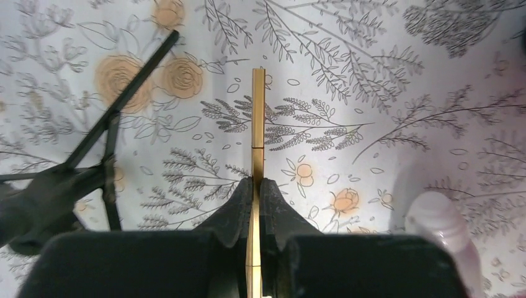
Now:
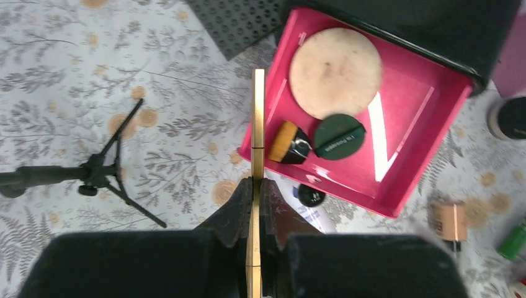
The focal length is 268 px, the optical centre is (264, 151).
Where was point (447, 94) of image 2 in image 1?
out of view
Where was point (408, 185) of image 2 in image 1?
out of view
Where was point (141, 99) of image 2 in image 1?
[173, 32]
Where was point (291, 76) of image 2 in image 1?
out of view
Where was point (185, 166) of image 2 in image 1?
hidden
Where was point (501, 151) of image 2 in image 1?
out of view
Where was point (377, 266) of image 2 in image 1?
on the gripper
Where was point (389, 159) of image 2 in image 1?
out of view
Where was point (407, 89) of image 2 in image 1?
out of view
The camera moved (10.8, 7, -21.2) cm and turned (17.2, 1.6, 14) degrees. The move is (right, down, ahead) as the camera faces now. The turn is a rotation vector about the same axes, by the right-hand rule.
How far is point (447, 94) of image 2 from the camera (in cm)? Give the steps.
In image 1: out of view, so can't triangulate
Estimated depth ≈ 24.9 cm
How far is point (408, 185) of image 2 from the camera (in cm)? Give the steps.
In image 1: out of view, so can't triangulate
Estimated depth ≈ 25.8 cm
